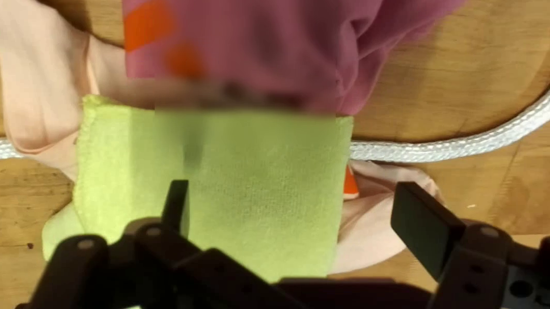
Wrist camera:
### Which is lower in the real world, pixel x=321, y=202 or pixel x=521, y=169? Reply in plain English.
Pixel x=521, y=169 is lower.

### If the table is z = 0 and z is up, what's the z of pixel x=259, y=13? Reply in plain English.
It's 57 mm up.

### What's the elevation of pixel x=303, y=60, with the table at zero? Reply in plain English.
Its height is 56 mm.

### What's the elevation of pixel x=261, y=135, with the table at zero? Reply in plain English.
Its height is 61 mm.

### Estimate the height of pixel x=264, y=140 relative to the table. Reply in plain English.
Its height is 61 mm.

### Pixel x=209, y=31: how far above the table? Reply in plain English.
It's 60 mm up.

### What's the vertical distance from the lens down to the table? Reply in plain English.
It's 226 mm up.

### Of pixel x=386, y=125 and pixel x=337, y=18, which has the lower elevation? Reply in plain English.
It's pixel x=386, y=125.

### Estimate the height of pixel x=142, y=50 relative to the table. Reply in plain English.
It's 61 mm up.

